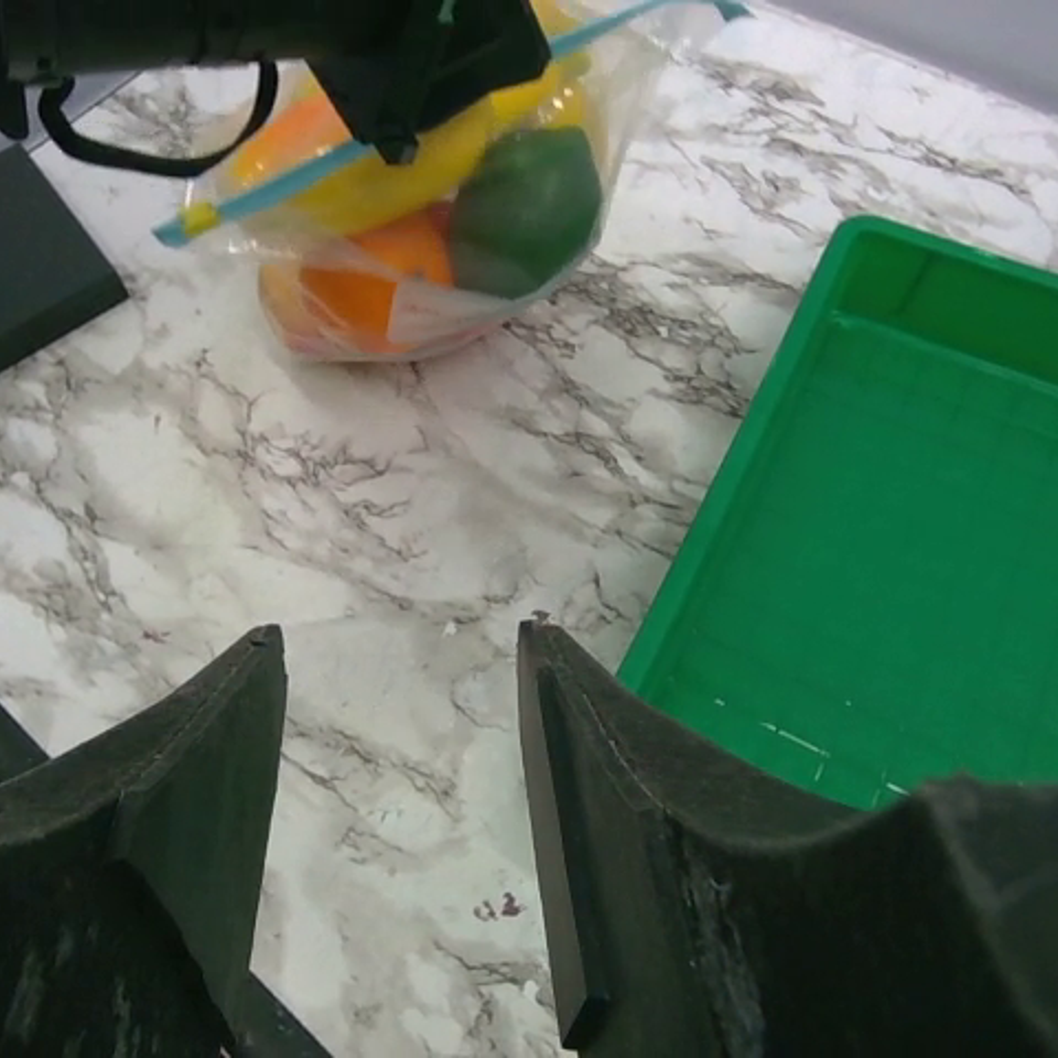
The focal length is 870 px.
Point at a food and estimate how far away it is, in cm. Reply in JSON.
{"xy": [527, 210], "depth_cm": 35.8}
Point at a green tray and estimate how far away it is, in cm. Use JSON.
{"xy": [889, 611], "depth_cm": 42.0}
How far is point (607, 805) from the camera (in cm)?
7.8
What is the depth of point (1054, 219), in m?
0.529
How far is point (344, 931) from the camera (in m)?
0.377
